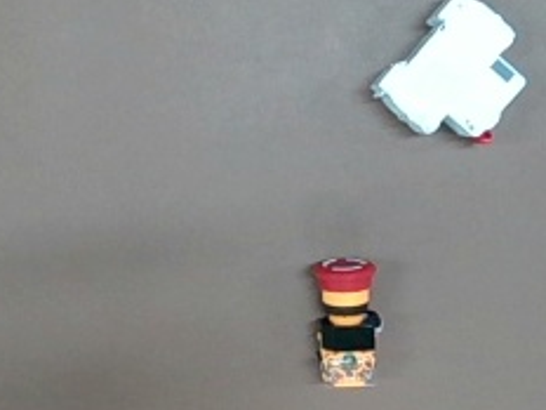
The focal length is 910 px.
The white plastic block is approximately eight centimetres in width.
